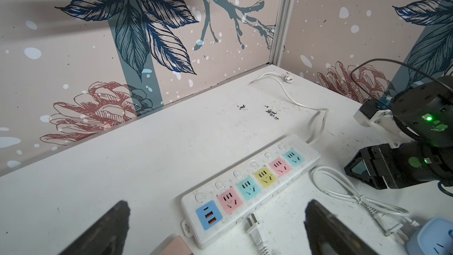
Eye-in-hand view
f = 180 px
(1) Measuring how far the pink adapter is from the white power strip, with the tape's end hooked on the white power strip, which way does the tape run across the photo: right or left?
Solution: left
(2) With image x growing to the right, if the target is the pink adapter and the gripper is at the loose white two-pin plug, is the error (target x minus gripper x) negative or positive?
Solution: negative
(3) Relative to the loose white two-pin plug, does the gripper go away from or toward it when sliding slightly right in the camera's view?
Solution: toward
